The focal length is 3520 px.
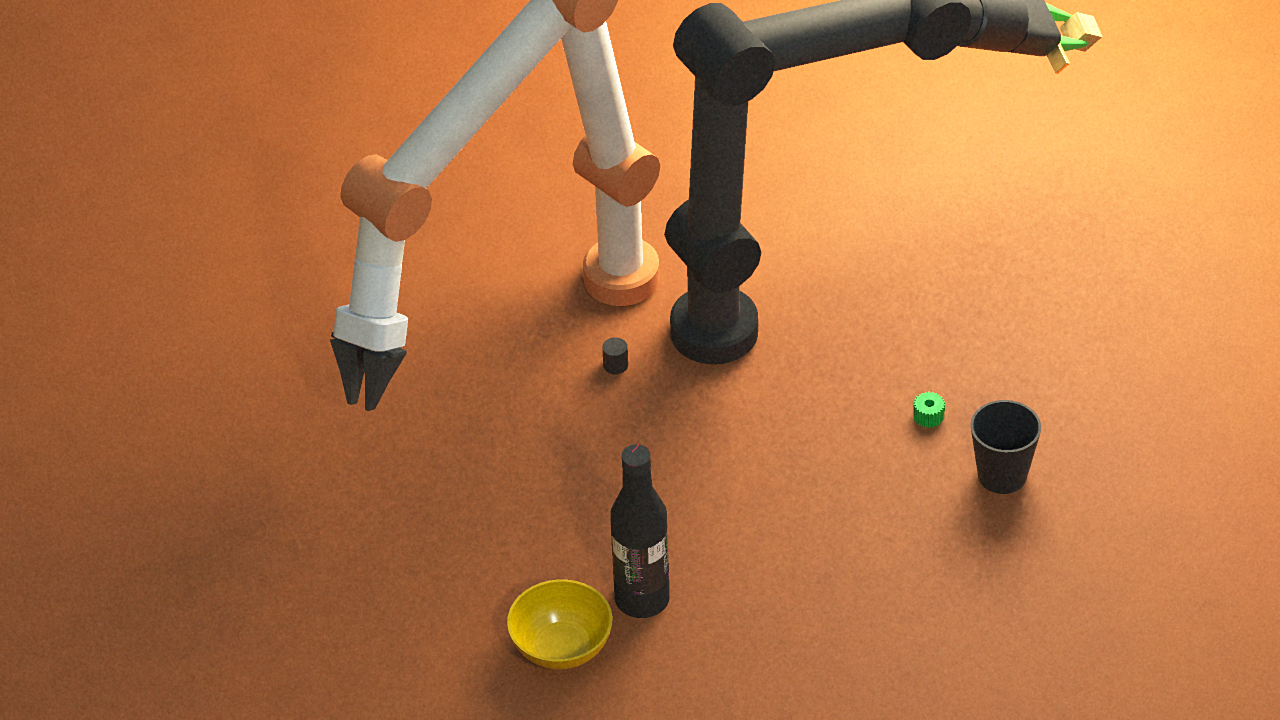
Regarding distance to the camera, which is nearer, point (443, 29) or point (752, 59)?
point (752, 59)

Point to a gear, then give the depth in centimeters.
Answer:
[929,409], 395.9 centimeters

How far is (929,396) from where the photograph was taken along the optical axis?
3973 mm

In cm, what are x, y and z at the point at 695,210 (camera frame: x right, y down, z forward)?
(6.2, -16.6, 391.0)

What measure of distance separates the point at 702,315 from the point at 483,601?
17.49 inches

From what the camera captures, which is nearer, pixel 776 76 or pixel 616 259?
pixel 616 259

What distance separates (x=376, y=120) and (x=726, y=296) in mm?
594

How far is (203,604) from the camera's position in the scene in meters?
3.82

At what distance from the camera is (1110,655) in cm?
374.0

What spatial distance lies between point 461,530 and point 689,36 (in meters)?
0.60

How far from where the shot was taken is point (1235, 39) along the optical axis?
4.40 m

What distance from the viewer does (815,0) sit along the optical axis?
4477mm

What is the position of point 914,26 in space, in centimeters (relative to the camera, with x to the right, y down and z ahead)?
(30.0, -36.4, 384.1)

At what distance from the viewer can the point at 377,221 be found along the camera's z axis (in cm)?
379.5

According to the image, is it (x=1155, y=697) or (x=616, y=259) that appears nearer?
(x=1155, y=697)

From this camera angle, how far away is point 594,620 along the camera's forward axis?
3772mm

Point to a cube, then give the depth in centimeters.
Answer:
(1081, 29), 406.1 centimeters

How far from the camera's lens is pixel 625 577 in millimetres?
3750

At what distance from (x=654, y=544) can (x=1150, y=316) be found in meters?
0.73
